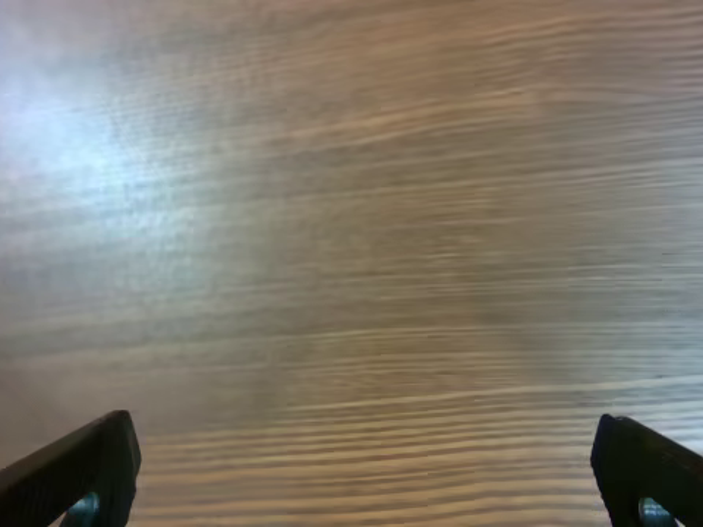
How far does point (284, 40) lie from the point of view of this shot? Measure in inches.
8.0 in
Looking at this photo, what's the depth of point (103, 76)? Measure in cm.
21.8 cm
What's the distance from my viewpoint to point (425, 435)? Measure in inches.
8.8 in
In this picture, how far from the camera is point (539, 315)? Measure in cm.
20.6 cm
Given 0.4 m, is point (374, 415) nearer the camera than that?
Yes
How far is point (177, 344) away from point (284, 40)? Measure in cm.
14.9 cm
